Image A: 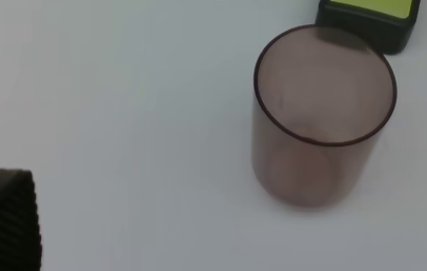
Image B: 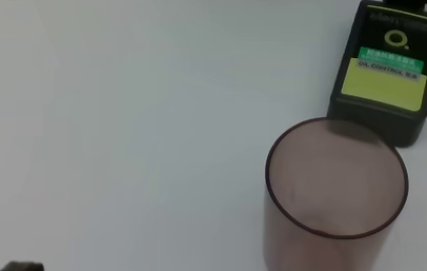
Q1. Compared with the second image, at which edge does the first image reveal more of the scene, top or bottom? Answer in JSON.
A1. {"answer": "bottom"}

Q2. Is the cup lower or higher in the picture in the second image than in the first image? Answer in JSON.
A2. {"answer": "lower"}

